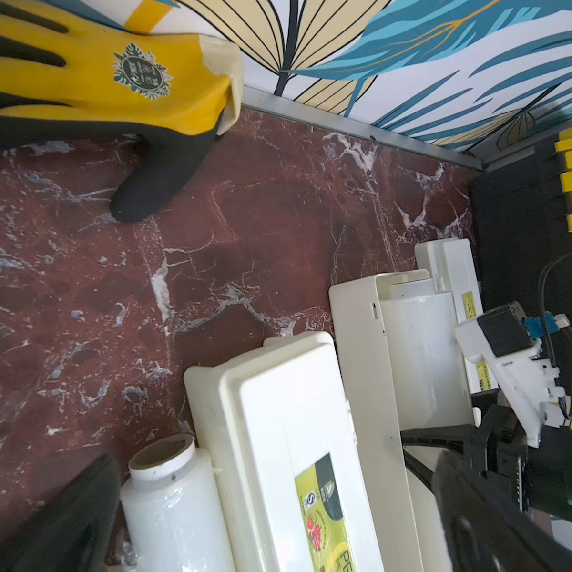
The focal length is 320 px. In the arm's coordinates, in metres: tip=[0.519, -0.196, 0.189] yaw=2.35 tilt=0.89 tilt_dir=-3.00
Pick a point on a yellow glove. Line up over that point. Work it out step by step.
Yellow glove: at (125, 85)
Going straight down, the gripper lands at: (137, 404)
Offset right in the image ≈ -0.032 m
Offset up in the image ≈ 0.206 m
Image right, in the arm's axes = (cos(yaw), sin(yaw)) = (cos(2.35), sin(2.35)) = (-0.703, 0.711)
Image up, in the arm's axes = (-sin(yaw), cos(yaw)) = (-0.711, -0.703)
Move = offset right · image right + offset up · image up = -0.032 · (-0.703, 0.711) + 0.206 · (-0.711, -0.703) = (-0.124, -0.168) m
New position = tip + move = (0.519, -0.196) + (-0.124, -0.168) = (0.395, -0.364) m
Length of the move = √((-0.124)² + (-0.168)²) = 0.209 m
Lined up before the move (within 0.02 m)? 0.209 ≥ 0.02, so no
